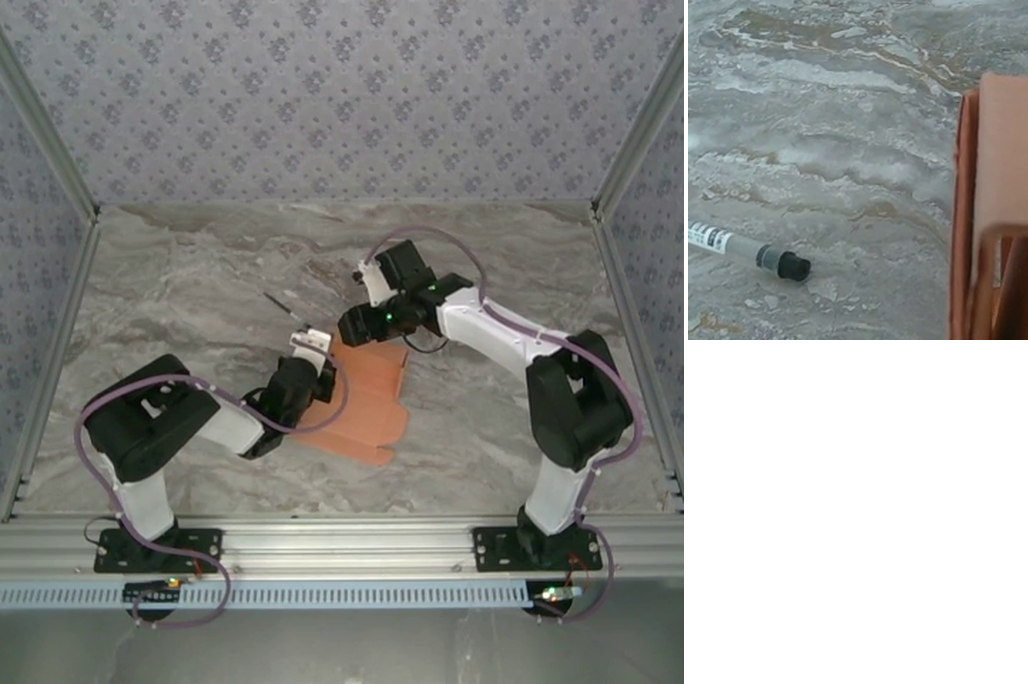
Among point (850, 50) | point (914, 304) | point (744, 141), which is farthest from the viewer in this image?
point (850, 50)

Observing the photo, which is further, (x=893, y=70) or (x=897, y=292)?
(x=893, y=70)

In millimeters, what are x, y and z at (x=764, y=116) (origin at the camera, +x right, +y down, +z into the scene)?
(-37, -21, 236)

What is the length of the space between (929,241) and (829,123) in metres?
0.074

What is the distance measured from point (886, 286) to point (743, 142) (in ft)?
0.299

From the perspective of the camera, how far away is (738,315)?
170 mm

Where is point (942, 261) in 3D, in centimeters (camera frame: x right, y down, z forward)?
(2.6, 2.8, 16.9)

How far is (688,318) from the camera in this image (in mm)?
172

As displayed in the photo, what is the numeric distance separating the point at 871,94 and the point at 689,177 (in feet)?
0.252

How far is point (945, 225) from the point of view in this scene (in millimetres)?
179

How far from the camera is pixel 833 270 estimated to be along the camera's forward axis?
6.86 inches

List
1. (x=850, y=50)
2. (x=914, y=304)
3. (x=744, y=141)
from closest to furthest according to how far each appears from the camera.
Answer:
(x=914, y=304), (x=744, y=141), (x=850, y=50)

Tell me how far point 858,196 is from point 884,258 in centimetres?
2.9

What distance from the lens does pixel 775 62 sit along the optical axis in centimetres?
26.3

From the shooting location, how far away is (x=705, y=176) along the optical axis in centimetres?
21.6

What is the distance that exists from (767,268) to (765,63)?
0.119 m

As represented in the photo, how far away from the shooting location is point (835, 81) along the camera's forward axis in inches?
9.66

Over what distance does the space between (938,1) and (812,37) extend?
6.5 cm

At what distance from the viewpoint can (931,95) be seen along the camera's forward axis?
0.229m

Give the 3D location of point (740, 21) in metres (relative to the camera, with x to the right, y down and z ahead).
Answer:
(-0.056, -0.073, 0.294)

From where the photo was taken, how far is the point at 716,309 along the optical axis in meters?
0.173

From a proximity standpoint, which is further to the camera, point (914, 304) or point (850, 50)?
point (850, 50)

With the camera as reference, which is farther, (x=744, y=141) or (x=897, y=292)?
(x=744, y=141)
